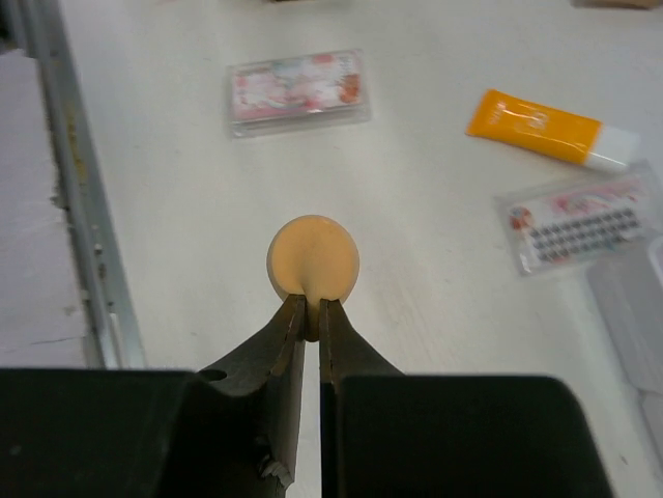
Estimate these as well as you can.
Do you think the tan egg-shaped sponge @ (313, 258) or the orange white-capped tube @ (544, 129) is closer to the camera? tan egg-shaped sponge
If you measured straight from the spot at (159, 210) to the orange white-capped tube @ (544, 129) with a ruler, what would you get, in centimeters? 31.3
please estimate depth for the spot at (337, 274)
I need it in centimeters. 13.7
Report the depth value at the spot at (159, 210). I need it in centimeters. 33.6
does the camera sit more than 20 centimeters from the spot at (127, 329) Yes
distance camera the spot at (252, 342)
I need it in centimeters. 9.5
